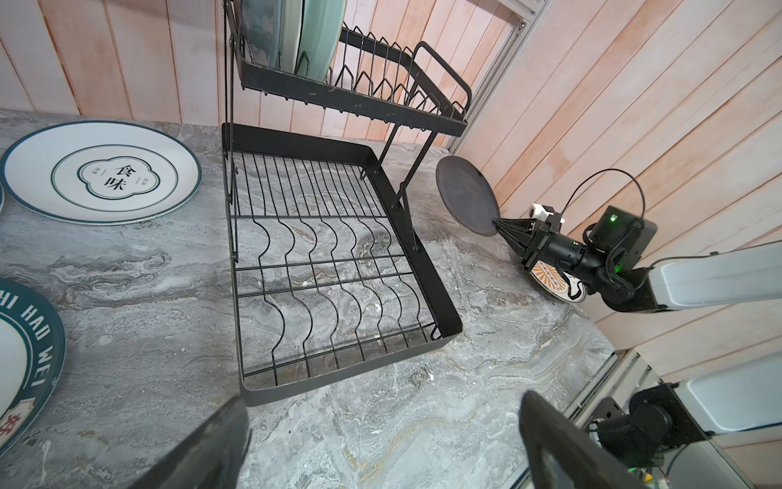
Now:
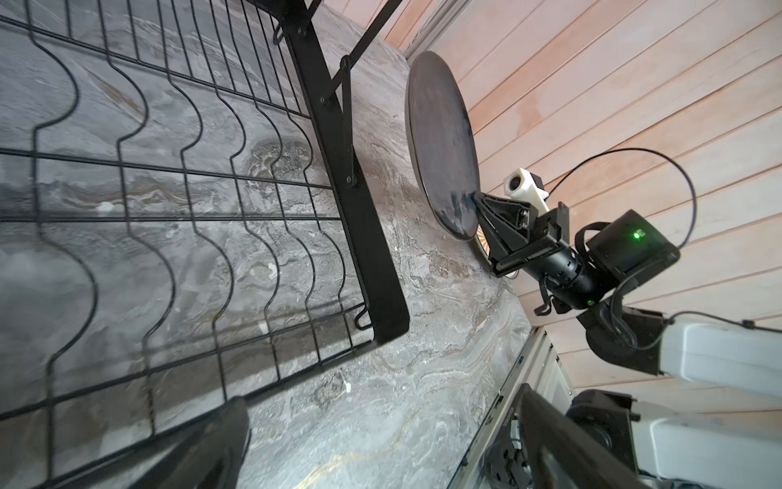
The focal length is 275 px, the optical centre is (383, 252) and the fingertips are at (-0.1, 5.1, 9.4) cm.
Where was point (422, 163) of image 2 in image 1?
[460, 217]
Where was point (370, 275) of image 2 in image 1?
[435, 304]
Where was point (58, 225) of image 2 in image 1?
[291, 293]
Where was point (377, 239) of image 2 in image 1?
[435, 278]
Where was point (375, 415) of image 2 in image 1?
[453, 397]
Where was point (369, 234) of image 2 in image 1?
[430, 277]
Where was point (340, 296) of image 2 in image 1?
[419, 321]
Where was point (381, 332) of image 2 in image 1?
[446, 334]
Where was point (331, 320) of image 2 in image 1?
[415, 335]
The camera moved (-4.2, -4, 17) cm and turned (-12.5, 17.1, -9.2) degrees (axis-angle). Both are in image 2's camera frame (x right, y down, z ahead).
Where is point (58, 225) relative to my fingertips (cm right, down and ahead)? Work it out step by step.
In image 1: (291, 293)
Lens distortion: small
Without the rotation = (291, 293) rotated by (12.5, -17.1, 9.2) degrees = (185, 209)
Disparity in x = 185 − 58 = 127 px
Pixels from centre = 185 − 383 = -198 px
Depth = (focal length × move right − pixels from centre × move ahead) / disparity = (275 × (-4.2) − (-198) × 17) / 127 = (-1155 − (-3366)) / 127 = 2211 / 127 = 17.4 cm
Right of the camera = (x − centre x) × depth / focal length = (58 − 383) × 17.4 / 275 = -20.6 cm
Down from the camera = (y − centre y) × depth / focal length = (225 − 252) × 17.4 / 275 = -1.7 cm
Offset = (right, down, depth) − fingertips = (-20.6, -1.7, 17.4) − (-0.1, 5.1, 9.4) = (-20.5, -6.8, 8.0) cm
Between the fingers? no
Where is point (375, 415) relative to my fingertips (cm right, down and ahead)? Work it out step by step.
In image 1: (453, 397)
Lens distortion: small
Without the rotation = (453, 397) rotated by (12.5, -17.1, 9.2) degrees = (350, 327)
Disparity in y = 327 − 415 = -88 px
Pixels from centre = 327 − 252 = 75 px
Depth = (focal length × move down − pixels from centre × move ahead) / disparity = (275 × (-4) − 75 × 17) / (-88) = (-1100 − 1275) / (-88) = -2375 / (-88) = 27.0 cm
Right of the camera ≈ -0.7 cm
Down from the camera ≈ 14.9 cm
Offset = (right, down, depth) − fingertips = (-0.7, 14.9, 27.0) − (-0.1, 5.1, 9.4) = (-0.6, 9.8, 17.6) cm
Between the fingers? no
